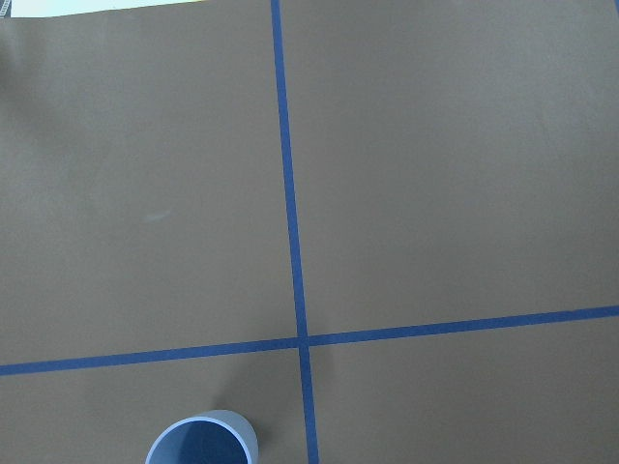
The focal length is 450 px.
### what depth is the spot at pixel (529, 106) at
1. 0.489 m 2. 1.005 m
1

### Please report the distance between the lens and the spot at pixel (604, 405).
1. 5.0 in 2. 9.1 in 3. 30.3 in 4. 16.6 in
4

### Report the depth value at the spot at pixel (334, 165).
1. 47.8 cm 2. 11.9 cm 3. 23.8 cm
1

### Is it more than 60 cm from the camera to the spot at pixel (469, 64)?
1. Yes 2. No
2

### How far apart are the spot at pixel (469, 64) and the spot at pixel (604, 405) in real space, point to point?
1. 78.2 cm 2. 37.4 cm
2

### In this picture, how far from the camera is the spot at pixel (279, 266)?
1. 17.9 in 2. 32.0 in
1

